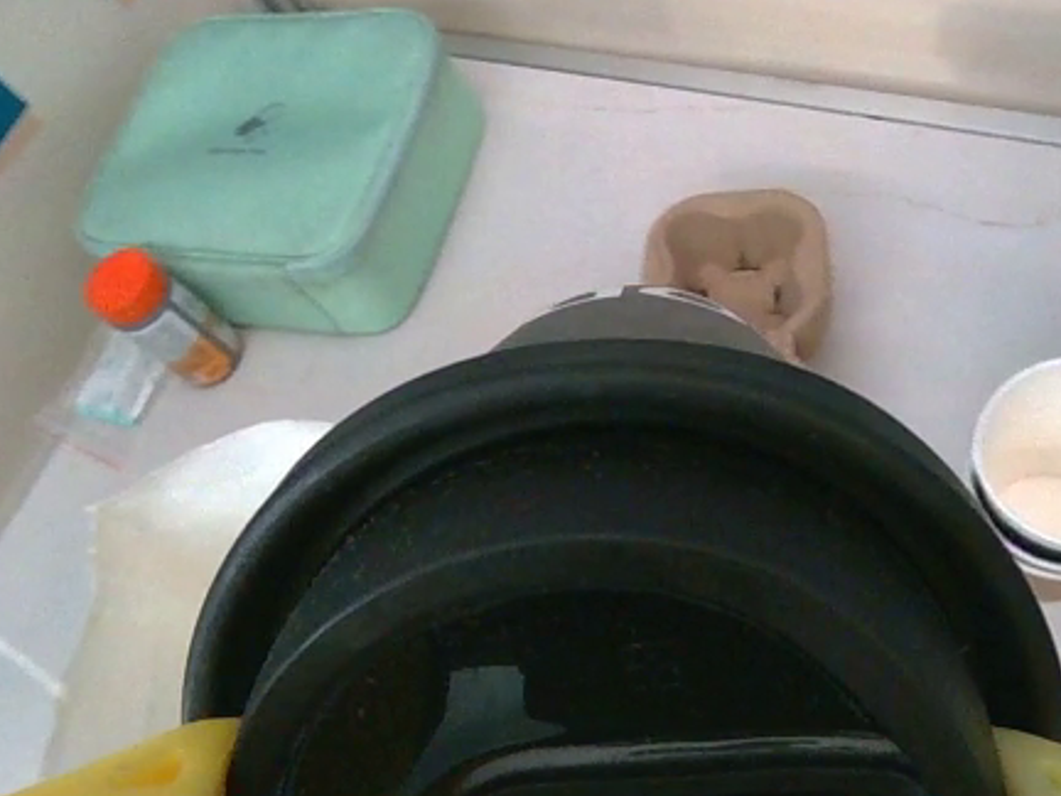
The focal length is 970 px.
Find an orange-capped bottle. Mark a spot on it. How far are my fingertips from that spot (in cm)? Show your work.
Where the fingertips would meet: pixel (618, 785), depth ≈ 9.4 cm
Orange-capped bottle: pixel (131, 291), depth ≈ 63.5 cm
Forward = object depth - fingertip depth = 63.5 - 9.4 = 54.1 cm
Right of the fingertips ≈ -31.4 cm
Down from the fingertips ≈ -13.2 cm
Total distance = sqrt(forward^2 + right^2 + down^2) = sqrt(54.1^2 + (-31.4)^2 + (-13.2)^2) = 63.9 cm
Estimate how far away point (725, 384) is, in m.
0.08
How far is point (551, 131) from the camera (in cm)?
74.1
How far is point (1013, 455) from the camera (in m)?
0.46
